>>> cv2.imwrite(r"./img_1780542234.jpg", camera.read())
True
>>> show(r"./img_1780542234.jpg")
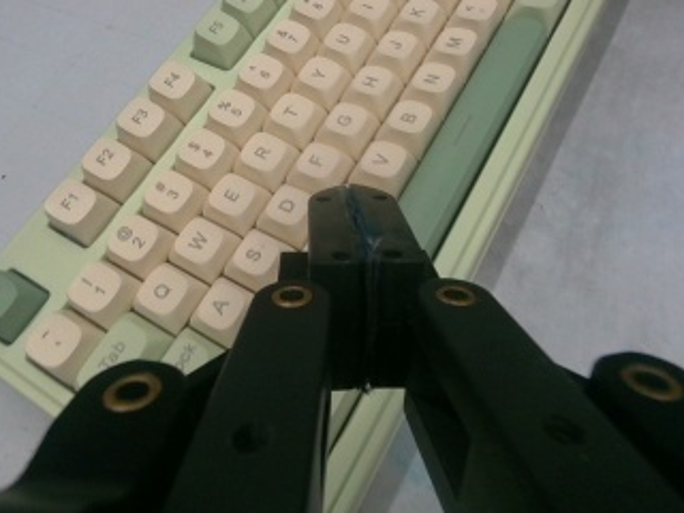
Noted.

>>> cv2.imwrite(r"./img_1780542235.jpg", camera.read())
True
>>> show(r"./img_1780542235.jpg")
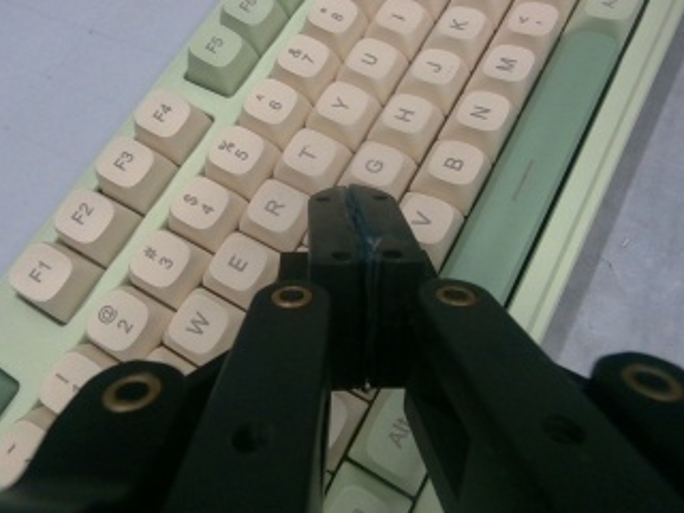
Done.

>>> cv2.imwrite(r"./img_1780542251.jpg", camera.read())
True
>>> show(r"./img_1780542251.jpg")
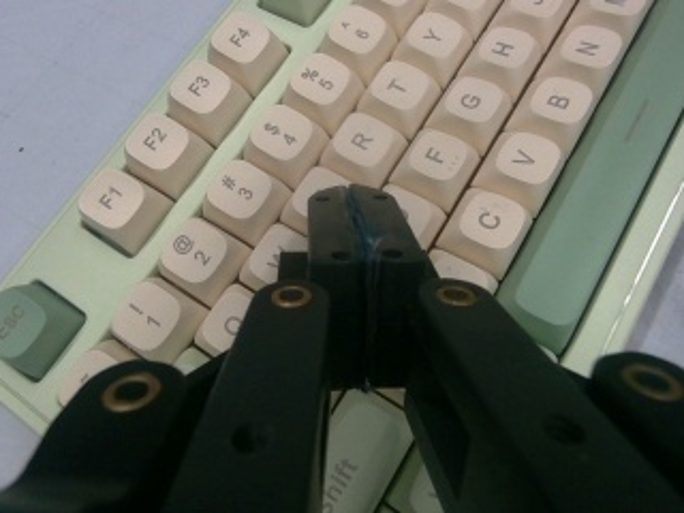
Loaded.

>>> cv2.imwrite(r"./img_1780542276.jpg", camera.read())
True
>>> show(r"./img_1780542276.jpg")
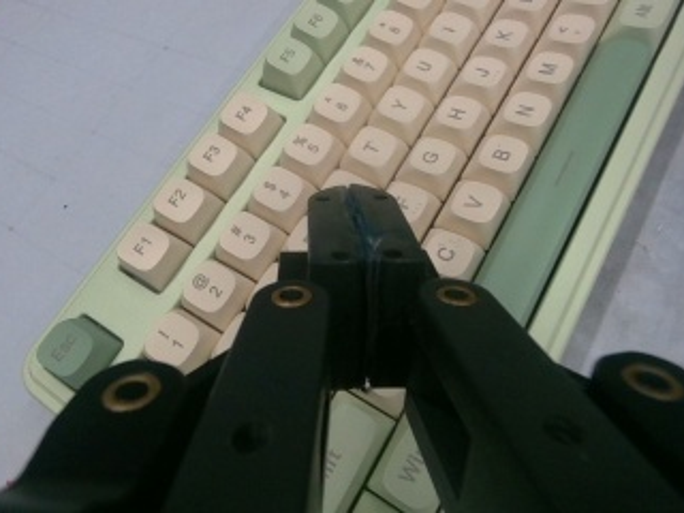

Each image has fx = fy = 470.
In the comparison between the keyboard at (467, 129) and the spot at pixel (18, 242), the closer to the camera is the keyboard at (467, 129).
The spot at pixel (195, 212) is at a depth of 0.149 metres.
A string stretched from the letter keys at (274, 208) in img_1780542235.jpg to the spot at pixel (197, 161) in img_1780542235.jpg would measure 0.032 metres.
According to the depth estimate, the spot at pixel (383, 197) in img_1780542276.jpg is 0.109 metres from the camera.
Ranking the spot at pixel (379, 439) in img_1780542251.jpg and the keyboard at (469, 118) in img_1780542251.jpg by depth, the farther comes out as the keyboard at (469, 118) in img_1780542251.jpg.
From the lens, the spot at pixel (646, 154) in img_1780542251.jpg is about 0.113 metres away.
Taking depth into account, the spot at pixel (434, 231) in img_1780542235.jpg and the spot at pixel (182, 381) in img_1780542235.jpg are 0.077 metres apart.
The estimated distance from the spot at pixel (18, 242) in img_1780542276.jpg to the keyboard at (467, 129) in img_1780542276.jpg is 0.199 metres.
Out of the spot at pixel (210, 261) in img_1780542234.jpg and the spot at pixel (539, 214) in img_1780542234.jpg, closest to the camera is the spot at pixel (210, 261) in img_1780542234.jpg.
